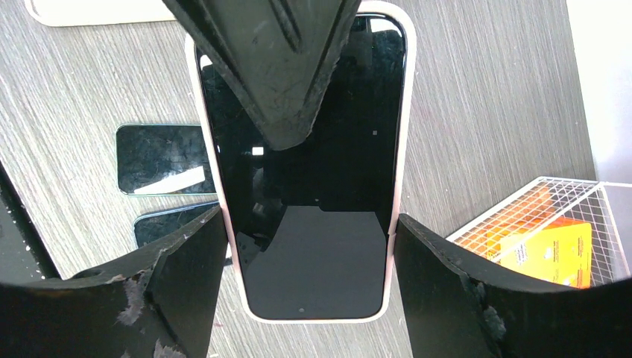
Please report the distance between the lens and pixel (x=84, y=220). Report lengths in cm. The depth is 31.1 centimetres.
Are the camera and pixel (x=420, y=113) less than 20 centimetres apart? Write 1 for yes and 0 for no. 0
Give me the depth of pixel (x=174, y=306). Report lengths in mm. Roughly 89 millimetres from the viewpoint.
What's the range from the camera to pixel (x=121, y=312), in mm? It's 65 millimetres away.
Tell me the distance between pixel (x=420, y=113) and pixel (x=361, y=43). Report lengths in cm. It comes to 32.5 centimetres.
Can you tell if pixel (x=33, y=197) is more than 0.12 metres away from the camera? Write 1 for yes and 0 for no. 1
